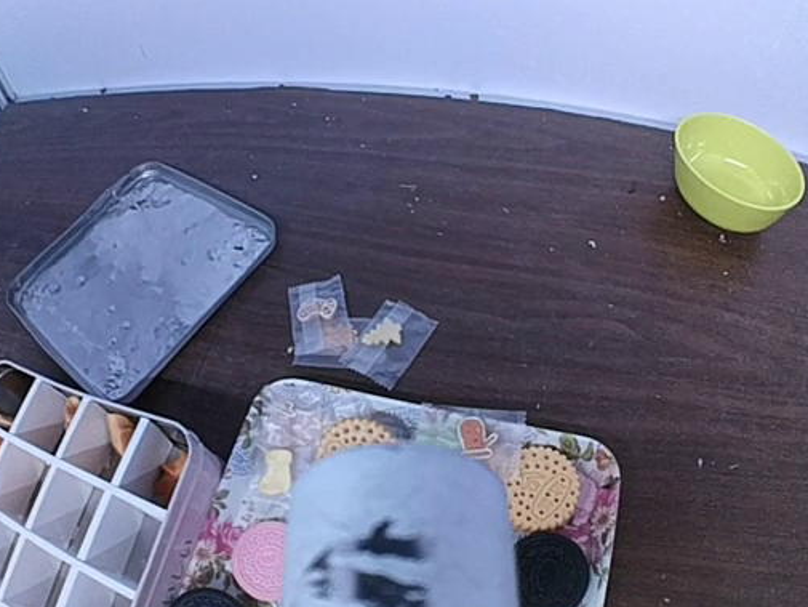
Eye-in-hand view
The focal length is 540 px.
Would going 20 in forward take the gripper's fingertips beyond the floral tray at pixel (292, 412)? Return a boolean. true
What lateral direction should the gripper take to retreat from the floral tray at pixel (292, 412)? right
